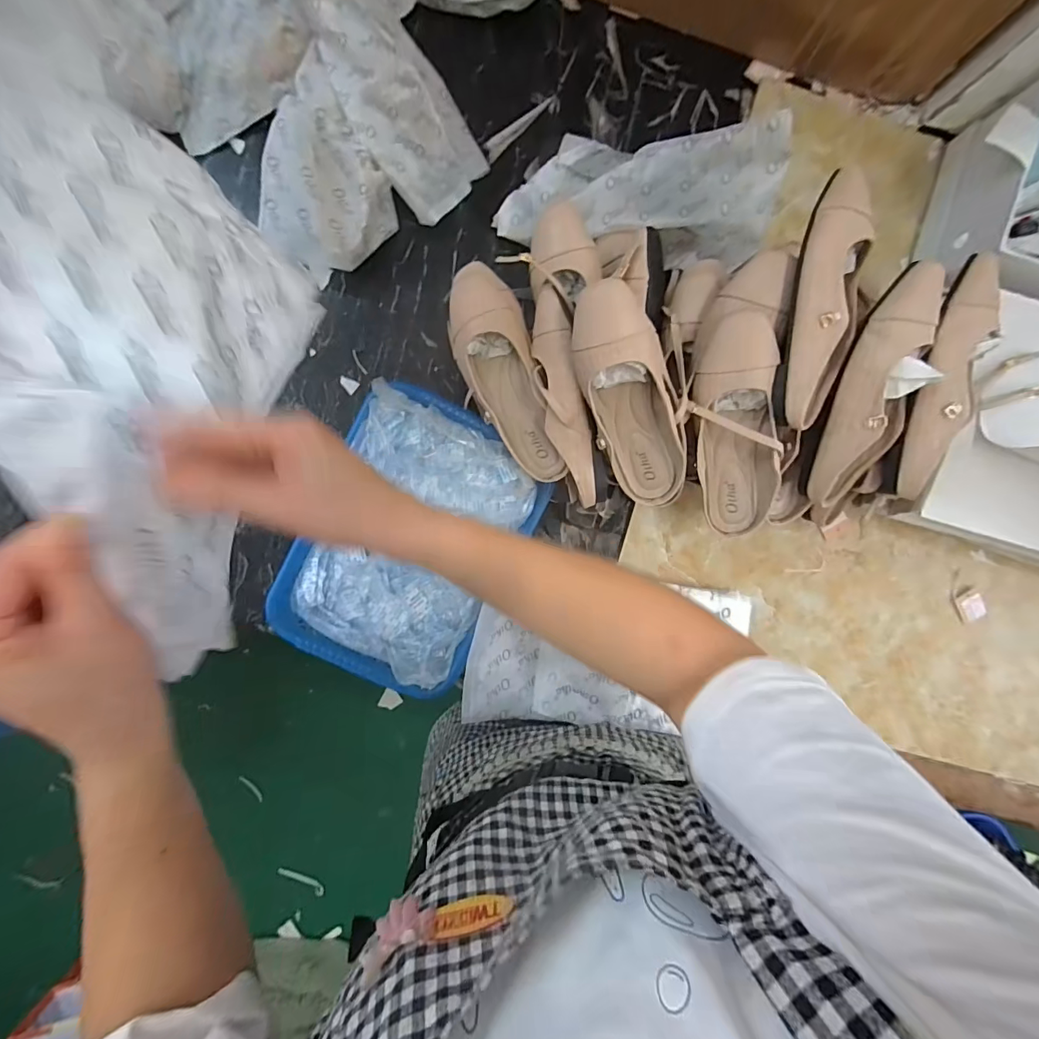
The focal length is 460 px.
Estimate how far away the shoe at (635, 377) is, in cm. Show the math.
Edges: (600, 279), (657, 506)
Actual size across the view ≈ 23.6 cm
Apparent size = √((657 - 600)² + (506 - 279)²) = 234 px
Distance from the camera = focal length · actual size / apparent size = 460 · 23.6 / 234 = 46.4 cm
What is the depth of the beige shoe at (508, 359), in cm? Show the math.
Edges: (476, 261), (537, 481)
Actual size across the view ≈ 24.6 cm
Apparent size = √((537 - 476)² + (481 - 261)²) = 228 px
Distance from the camera = focal length · actual size / apparent size = 460 · 24.6 / 228 = 49.6 cm
